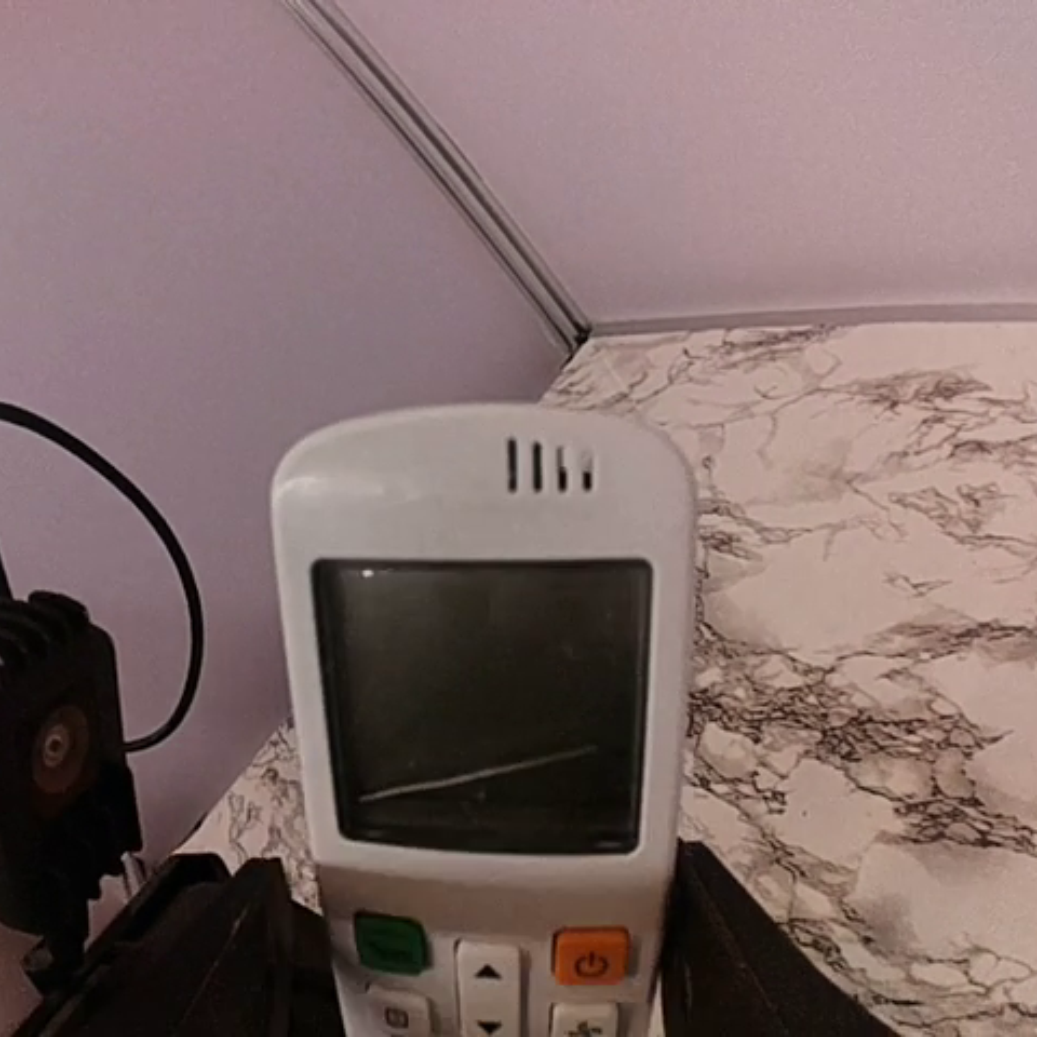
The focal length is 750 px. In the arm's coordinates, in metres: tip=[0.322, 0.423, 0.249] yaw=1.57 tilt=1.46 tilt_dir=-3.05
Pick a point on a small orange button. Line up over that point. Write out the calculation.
Small orange button: at (590, 955)
Spot straight below the gripper: (476, 885)
Error right in the picture ≈ 0.014 m
Error up in the picture ≈ -0.014 m
Picture right, in the arm's axes = (cos(yaw), sin(yaw)) = (cos(1.57), sin(1.57)) = (0.001, 1.000)
Picture up, in the arm's axes = (-sin(yaw), cos(yaw)) = (-1.000, 0.001)
Move = error right × picture right + error up × picture up = 0.014 × (0.001, 1.000) + (-0.014) × (-1.000, 0.001) = (0.014, 0.014) m
Target = tip + move = (0.322, 0.423) + (0.014, 0.014) = (0.336, 0.437) m
Length of the move = √(0.014² + 0.014²) = 0.01980 m
Lined up before the move (within 0.02 m)? 0.01980 < 0.02, so yes
